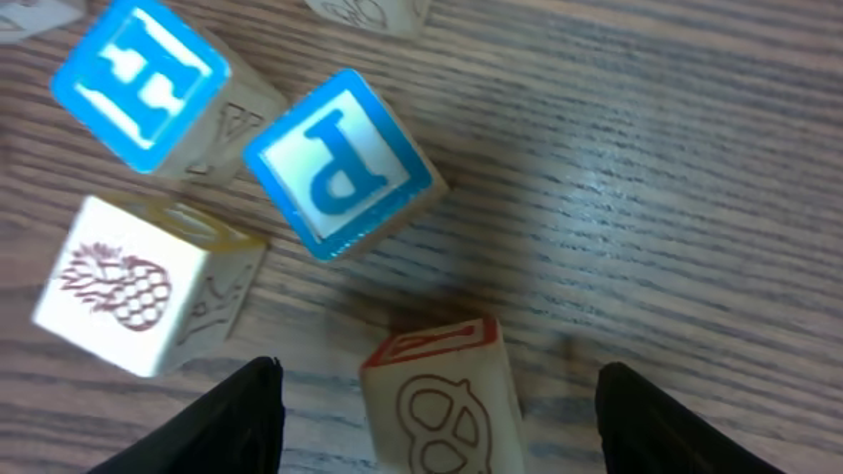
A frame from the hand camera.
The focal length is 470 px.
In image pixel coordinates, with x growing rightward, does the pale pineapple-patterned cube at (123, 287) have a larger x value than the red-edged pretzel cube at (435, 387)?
no
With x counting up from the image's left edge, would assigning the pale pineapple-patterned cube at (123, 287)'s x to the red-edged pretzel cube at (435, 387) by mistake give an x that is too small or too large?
too small
